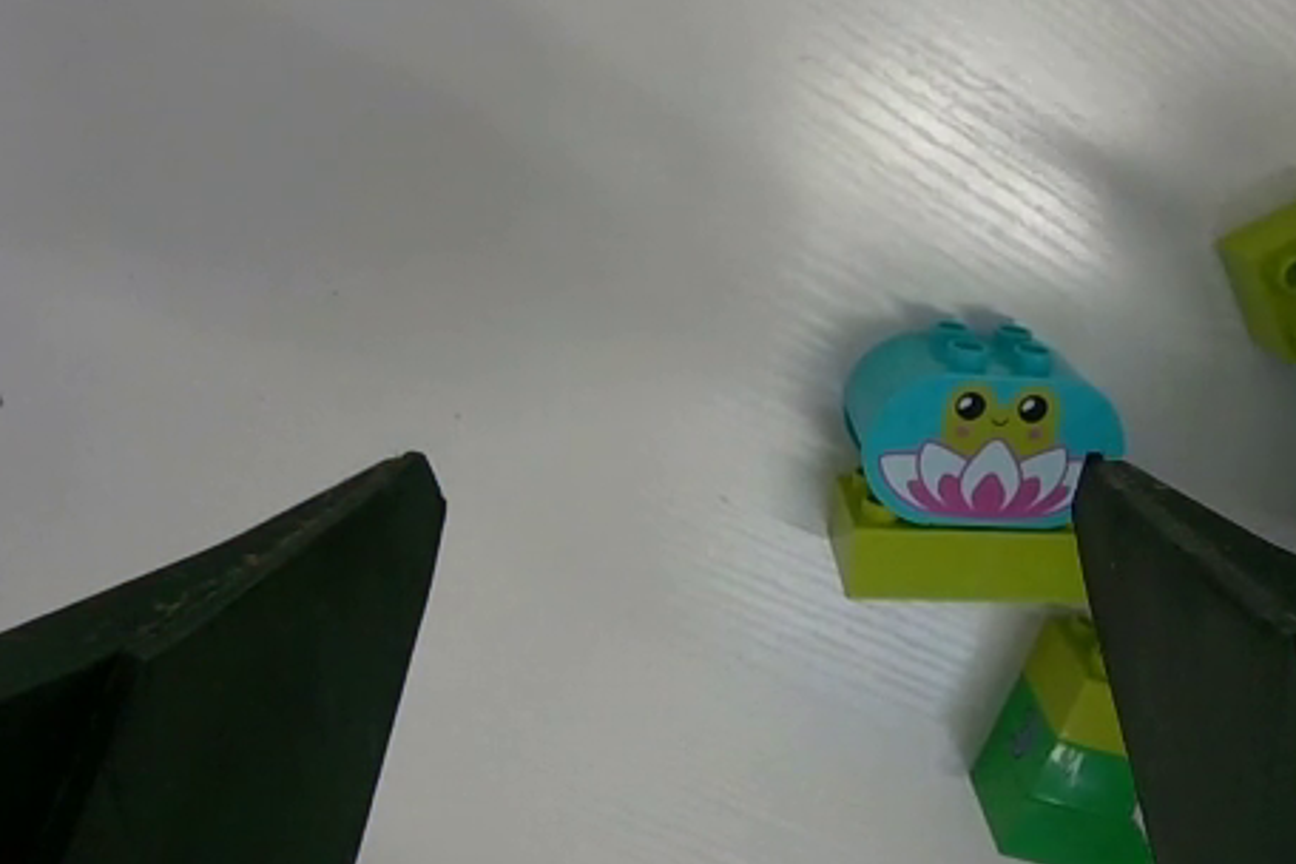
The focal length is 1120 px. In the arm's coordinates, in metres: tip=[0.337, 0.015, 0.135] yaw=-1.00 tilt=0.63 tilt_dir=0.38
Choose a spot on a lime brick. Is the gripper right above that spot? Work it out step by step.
Lime brick: pixel (947, 558)
Spot straight below the gripper: (701, 286)
Error right in the image ≈ 0.055 m
Error up in the image ≈ -0.064 m
Image right, in the arm's axes = (cos(yaw), sin(yaw)) = (cos(-1.00), sin(-1.00)) = (0.540, -0.841)
Image up, in the arm's axes = (-sin(yaw), cos(yaw)) = (0.841, 0.540)
Move = error right × image right + error up × image up = 0.055 × (0.540, -0.841) + (-0.064) × (0.841, 0.540) = (-0.024, -0.081) m
Target = tip + move = (0.337, 0.015) + (-0.024, -0.081) = (0.313, -0.066) m
Length of the move = √((-0.024)² + (-0.081)²) = 0.084 m
Lined up (within 0.02 m)? 0.084 ≥ 0.02, so no
